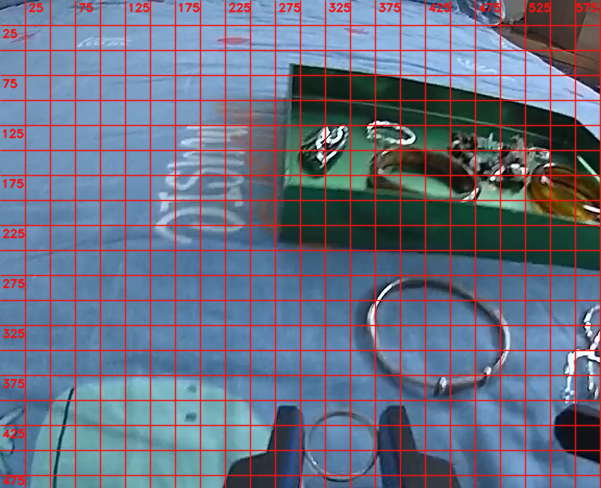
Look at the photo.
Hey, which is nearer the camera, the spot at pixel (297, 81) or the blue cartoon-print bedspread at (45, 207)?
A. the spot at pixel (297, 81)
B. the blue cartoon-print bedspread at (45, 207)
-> B. the blue cartoon-print bedspread at (45, 207)
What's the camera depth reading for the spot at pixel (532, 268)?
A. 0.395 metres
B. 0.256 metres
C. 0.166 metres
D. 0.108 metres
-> B. 0.256 metres
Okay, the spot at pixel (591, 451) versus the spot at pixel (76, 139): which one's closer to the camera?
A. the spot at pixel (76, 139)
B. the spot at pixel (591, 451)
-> B. the spot at pixel (591, 451)
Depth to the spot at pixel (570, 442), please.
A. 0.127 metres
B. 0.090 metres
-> A. 0.127 metres
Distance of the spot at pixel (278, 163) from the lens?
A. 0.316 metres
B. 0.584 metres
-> A. 0.316 metres
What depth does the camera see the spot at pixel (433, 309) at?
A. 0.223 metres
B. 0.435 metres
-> A. 0.223 metres
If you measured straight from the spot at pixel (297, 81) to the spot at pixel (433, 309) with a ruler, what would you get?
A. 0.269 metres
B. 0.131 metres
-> A. 0.269 metres
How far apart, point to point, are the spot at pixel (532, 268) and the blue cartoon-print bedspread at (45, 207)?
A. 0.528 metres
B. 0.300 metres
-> B. 0.300 metres
